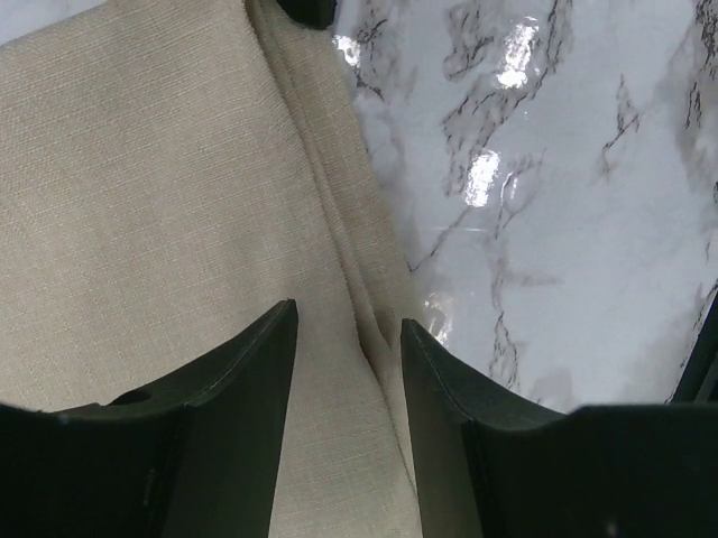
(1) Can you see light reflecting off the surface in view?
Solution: Yes, there are bright reflections on the shiny surface.
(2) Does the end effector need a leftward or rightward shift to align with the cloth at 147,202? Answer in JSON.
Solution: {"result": "left"}
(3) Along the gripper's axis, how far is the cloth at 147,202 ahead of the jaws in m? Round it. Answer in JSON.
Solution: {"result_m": 0.04}
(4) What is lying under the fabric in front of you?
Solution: The fabric is lying on a glossy white surface with grey marble veining.
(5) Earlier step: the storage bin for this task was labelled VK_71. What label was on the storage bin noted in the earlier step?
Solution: The storage bin was labelled VK_71.
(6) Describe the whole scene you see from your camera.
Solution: A tan woven cloth with a folded edge lies across a glossy, white and grey marble-patterned surface. Two black gripper fingers reach in from the bottom of the view, one on each side of the fold. Parts of other dark objects show at the top and right edges.
